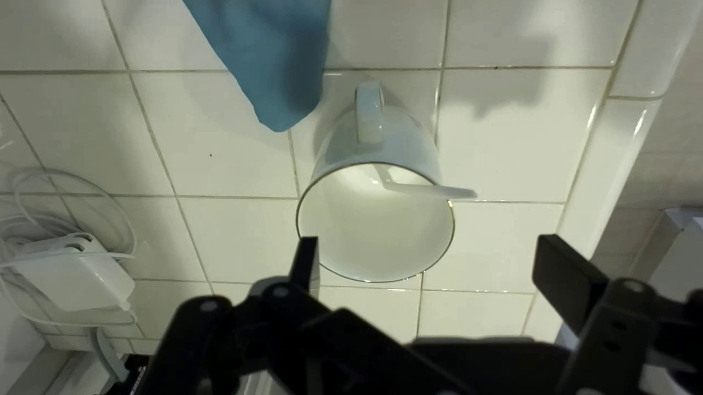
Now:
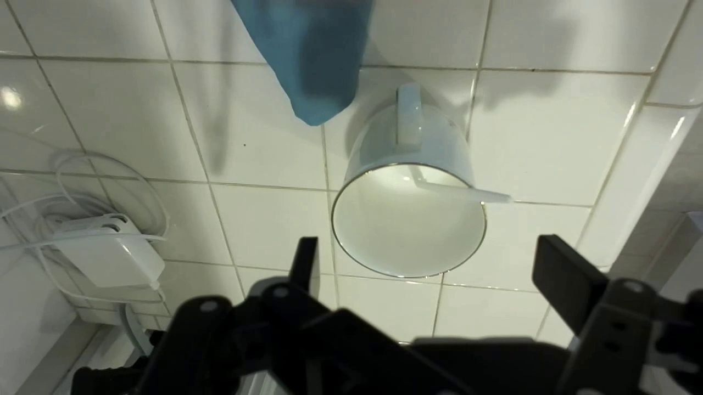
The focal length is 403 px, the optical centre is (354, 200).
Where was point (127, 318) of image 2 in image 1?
[98, 343]
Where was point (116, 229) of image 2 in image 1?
[80, 249]
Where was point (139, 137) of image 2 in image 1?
[101, 151]
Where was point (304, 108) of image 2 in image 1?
[268, 114]
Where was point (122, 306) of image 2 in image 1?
[93, 330]
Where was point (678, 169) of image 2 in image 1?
[652, 168]
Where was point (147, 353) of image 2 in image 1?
[122, 378]
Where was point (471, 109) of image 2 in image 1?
[437, 109]
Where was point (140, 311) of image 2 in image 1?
[113, 335]
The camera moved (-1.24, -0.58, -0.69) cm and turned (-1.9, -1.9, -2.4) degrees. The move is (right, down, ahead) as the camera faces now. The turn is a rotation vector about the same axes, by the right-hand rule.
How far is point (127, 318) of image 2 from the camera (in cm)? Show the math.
Match in image 1: (98, 343)
Lens distortion: small
With the camera's turn undone = (98, 343) rotated by (1.9, 1.9, 2.4) degrees = (114, 315)
Disparity in x = 114 - 127 = -13 px
Pixels from centre = 114 - 354 = -240 px
Depth = (focal length * move right - pixels from centre * move ahead) / disparity = (403 * (-1.24) - (-240) * (-0.69)) / (-13) = (-499.72 - 165.6) / (-13) = -665.32 / (-13) = 51.2 cm
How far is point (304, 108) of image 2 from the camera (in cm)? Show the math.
Match in image 1: (268, 114)
Lens distortion: small
With the camera's turn undone = (268, 114) rotated by (1.9, 1.9, 2.4) degrees = (285, 97)
Disparity in x = 285 - 304 = -19 px
Pixels from centre = 285 - 354 = -69 px
Depth = (focal length * move right - pixels from centre * move ahead) / disparity = (403 * (-1.24) - (-69) * (-0.69)) / (-19) = (-499.72 - 47.61) / (-19) = -547.33 / (-19) = 28.8 cm
